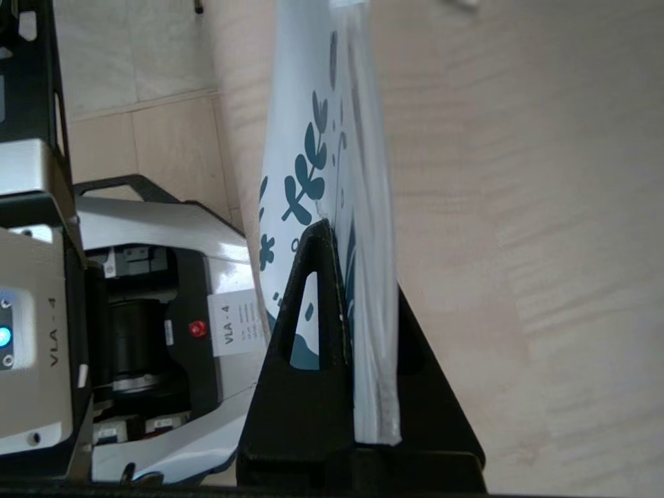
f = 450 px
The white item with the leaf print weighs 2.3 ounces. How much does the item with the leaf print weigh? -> 2.3 ounces
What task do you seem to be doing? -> You seem to be gripping a white item with a leaf print, perhaps to pick it up or move it.
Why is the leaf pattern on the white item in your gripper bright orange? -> The leaf pattern isn't orange; it is a dark blue-green.
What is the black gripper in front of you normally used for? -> It is used for grasping and holding objects so they can be moved.
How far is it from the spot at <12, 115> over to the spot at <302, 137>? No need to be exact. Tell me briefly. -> Straight line: 0.43 metres.
